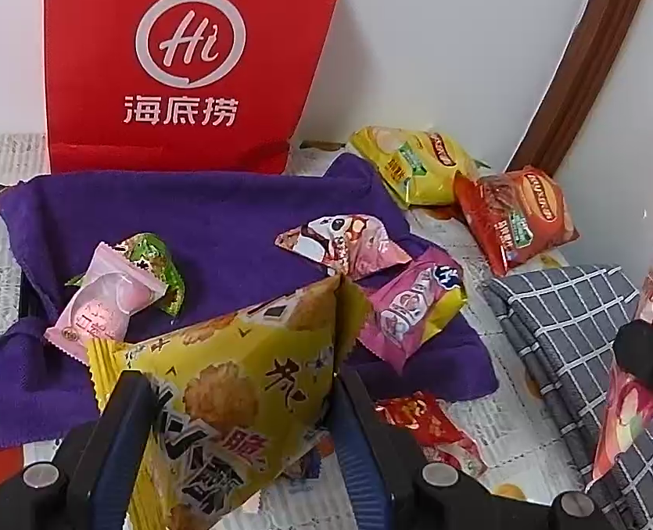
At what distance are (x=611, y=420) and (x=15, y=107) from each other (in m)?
0.550

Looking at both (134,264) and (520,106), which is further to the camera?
(520,106)

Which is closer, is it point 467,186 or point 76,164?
point 76,164

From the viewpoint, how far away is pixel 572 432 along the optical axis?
1.230ft

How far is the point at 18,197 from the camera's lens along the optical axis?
0.322 meters

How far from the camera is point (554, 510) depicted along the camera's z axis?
0.070 meters

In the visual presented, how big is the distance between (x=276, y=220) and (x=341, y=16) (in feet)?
0.815

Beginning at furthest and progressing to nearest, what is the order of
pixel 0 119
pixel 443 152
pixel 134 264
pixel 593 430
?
pixel 443 152 > pixel 0 119 > pixel 593 430 > pixel 134 264

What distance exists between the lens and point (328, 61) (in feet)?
1.716

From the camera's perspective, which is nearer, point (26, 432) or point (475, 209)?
point (26, 432)

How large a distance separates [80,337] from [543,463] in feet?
1.234

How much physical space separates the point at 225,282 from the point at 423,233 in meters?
0.244

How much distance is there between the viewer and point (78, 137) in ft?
1.176

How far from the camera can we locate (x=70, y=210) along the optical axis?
13.81 inches

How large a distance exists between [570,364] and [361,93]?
0.392 m

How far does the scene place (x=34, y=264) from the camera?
28.6 cm

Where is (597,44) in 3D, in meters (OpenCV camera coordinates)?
(0.431, -0.326, 0.595)

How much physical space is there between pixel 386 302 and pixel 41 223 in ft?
0.869

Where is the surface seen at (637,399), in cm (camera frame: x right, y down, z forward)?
(12.0, 4.9, 14.8)

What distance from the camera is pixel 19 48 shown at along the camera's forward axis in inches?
14.43

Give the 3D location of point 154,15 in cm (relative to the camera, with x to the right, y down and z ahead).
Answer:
(-11.9, -18.4, 30.1)

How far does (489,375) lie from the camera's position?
1.293 ft

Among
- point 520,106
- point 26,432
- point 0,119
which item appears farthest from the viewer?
point 520,106
